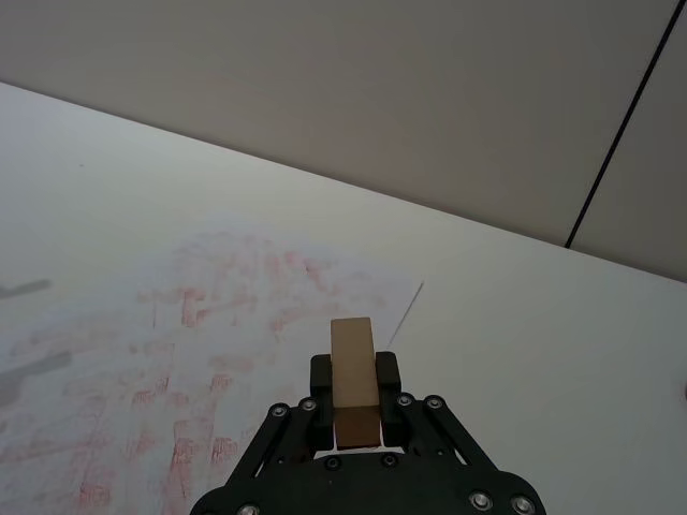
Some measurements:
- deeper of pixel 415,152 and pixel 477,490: Pixel 415,152.
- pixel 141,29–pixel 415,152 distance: 0.369m.
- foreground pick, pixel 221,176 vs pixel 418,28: Pixel 418,28.
